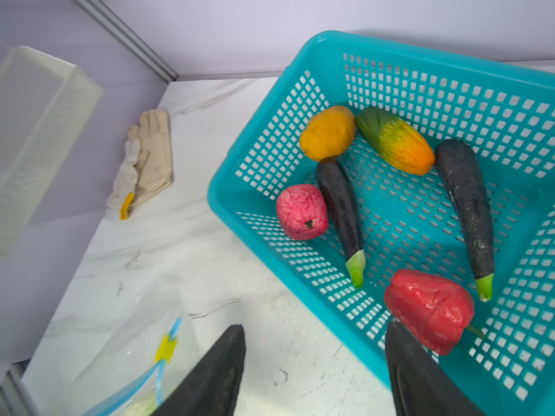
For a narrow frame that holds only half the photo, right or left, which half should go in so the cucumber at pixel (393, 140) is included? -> right
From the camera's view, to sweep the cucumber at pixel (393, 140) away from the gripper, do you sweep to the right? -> yes
